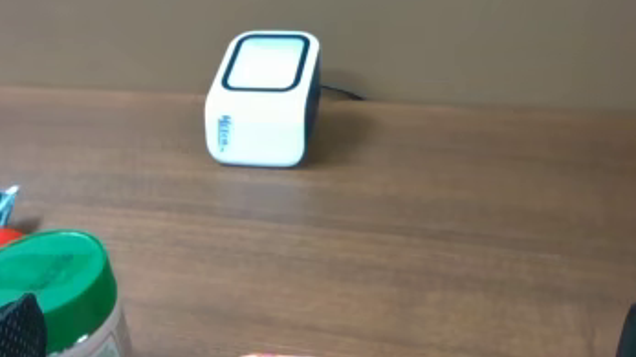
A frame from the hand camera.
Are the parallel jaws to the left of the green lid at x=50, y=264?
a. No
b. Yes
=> a
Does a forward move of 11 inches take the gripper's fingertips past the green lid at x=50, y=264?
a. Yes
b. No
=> a
